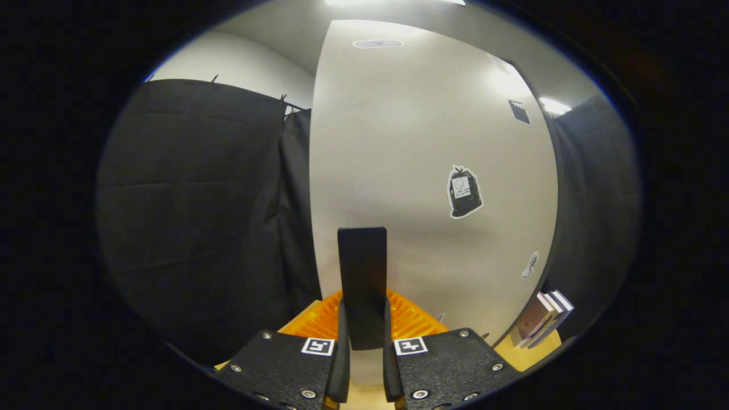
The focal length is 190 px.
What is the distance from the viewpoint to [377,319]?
0.12m

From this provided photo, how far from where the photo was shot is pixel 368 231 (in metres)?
0.12

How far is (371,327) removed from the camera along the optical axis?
0.405 feet
